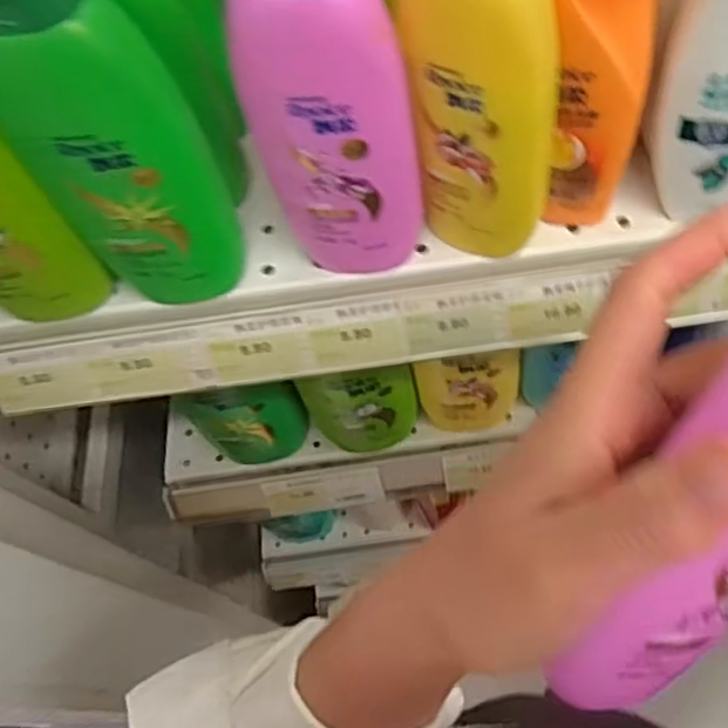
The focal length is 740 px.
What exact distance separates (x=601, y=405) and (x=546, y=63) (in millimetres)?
136

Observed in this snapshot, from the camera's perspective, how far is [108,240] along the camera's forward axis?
1.059 ft

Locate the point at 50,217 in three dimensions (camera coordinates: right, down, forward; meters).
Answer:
(-0.124, -0.061, 0.315)

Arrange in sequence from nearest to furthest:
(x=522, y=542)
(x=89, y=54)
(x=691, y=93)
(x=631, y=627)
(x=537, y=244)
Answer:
(x=522, y=542)
(x=631, y=627)
(x=89, y=54)
(x=691, y=93)
(x=537, y=244)

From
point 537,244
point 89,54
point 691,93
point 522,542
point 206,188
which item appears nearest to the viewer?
point 522,542

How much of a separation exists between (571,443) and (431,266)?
0.592 ft

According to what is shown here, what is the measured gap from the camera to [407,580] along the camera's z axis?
22.6 cm

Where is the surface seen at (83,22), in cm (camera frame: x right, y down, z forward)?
(-8.8, -10.9, 24.1)

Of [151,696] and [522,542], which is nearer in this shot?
[522,542]

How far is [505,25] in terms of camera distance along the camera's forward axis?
23.7 centimetres

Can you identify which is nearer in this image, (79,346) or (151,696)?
(151,696)

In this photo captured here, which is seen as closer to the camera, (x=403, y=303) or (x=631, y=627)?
(x=631, y=627)

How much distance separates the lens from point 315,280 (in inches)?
14.06

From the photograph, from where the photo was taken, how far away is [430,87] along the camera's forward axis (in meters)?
0.269

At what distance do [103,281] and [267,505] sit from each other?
0.966ft

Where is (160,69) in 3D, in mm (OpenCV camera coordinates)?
(-72, -106, 269)

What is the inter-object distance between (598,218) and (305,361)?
159 mm

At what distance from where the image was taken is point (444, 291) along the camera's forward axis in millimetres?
351

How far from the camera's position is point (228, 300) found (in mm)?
359

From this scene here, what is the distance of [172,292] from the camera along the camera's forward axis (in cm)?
35.2

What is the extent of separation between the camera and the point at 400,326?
36.1cm

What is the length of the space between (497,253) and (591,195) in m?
0.052

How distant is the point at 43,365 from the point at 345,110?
201 millimetres
